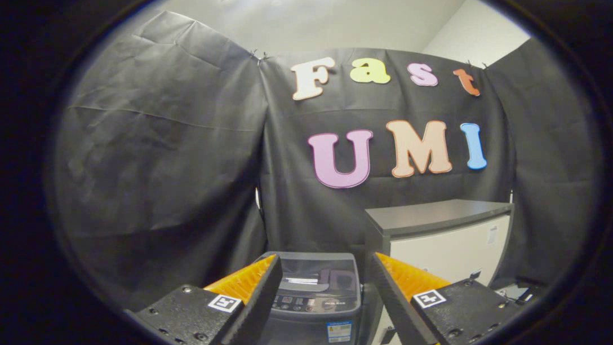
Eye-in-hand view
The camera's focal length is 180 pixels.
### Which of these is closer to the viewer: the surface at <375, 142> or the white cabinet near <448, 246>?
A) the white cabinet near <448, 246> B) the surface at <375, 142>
A

